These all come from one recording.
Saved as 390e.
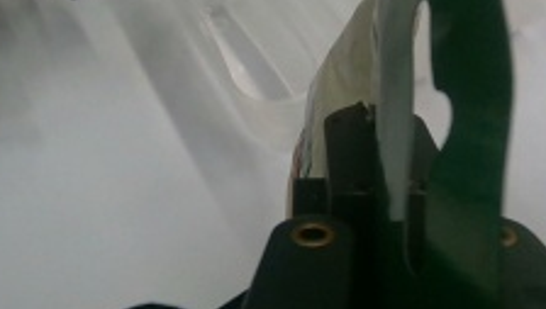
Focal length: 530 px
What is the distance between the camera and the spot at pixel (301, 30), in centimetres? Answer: 33.3 centimeters.
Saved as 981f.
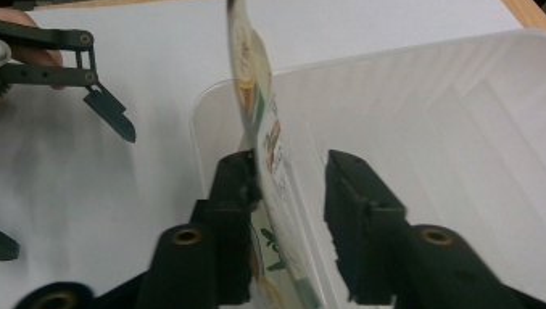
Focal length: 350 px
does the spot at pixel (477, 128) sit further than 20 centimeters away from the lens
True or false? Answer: True.
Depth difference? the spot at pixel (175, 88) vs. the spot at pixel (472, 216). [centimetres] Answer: 6.2 centimeters.
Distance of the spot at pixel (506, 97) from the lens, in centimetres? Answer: 24.5 centimeters.
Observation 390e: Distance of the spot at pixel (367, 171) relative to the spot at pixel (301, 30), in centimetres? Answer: 25.8 centimeters.
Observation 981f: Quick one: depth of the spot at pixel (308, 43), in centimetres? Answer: 33.0 centimeters.
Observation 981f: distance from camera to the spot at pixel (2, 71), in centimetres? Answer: 18.0 centimeters.
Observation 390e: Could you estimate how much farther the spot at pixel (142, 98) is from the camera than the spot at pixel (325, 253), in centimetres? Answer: 25.6 centimeters.
